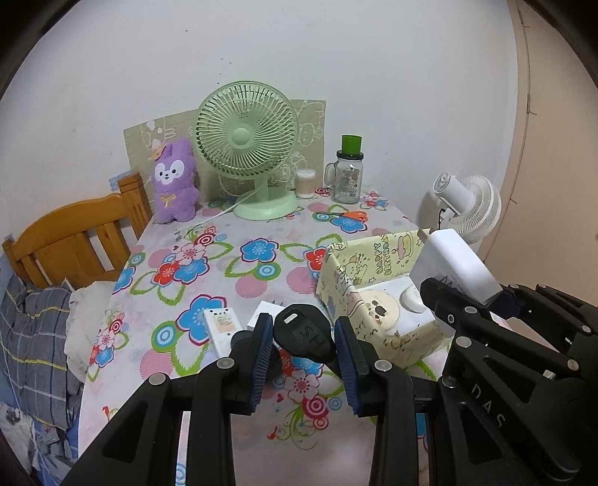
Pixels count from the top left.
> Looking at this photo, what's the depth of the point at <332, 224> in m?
0.525
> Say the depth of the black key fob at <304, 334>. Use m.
0.116
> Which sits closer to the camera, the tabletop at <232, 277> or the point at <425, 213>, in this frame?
tabletop at <232, 277>
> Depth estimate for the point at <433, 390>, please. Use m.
0.063
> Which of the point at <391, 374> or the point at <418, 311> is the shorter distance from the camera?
point at <391, 374>
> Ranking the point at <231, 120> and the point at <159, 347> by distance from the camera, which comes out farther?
point at <231, 120>
